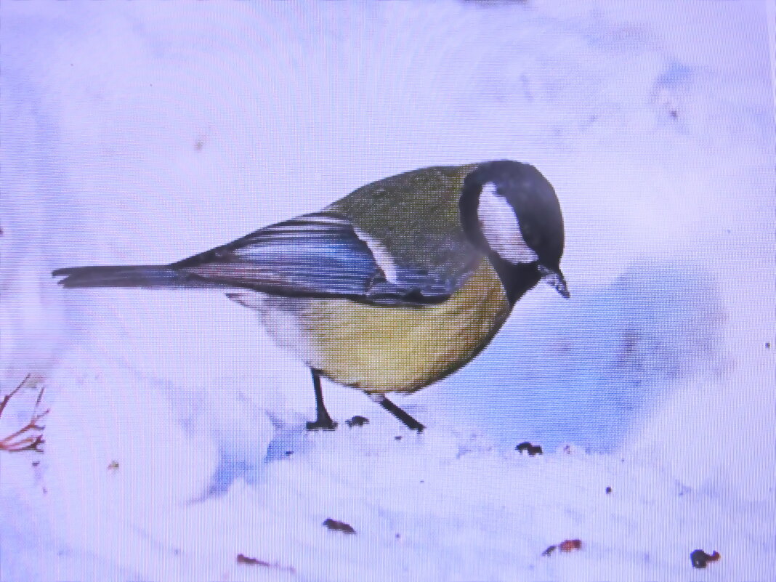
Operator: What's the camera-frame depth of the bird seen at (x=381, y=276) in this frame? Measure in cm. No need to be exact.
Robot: around 22 cm
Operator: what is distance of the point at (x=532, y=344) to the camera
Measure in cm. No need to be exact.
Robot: around 22 cm
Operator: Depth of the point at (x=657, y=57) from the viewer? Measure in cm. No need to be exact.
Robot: around 23 cm
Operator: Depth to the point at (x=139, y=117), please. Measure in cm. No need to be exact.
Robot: around 23 cm
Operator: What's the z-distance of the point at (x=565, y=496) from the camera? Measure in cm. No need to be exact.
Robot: around 21 cm
